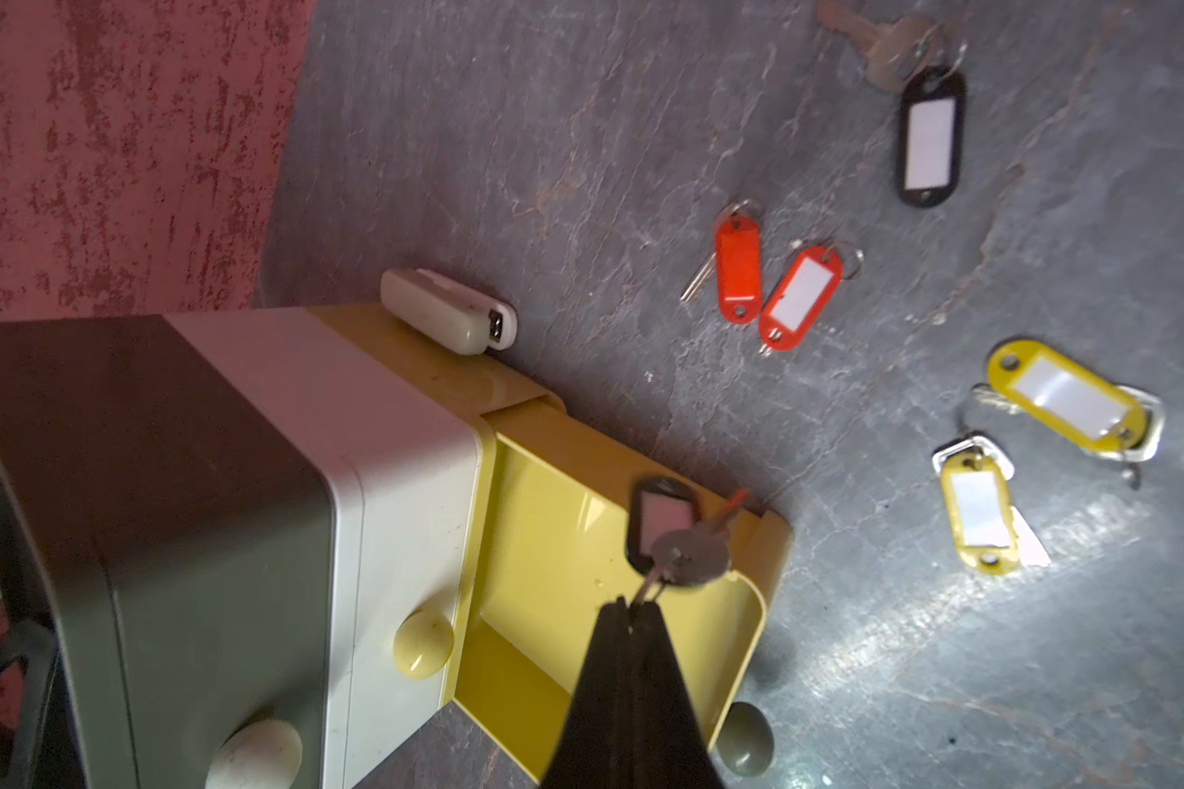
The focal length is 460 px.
The width of the pale yellow knob near 422,641 is 29 mm.
Of the white label near 931,126 and the pale yellow knob near 422,641, the more distant from the viewpoint is the pale yellow knob.
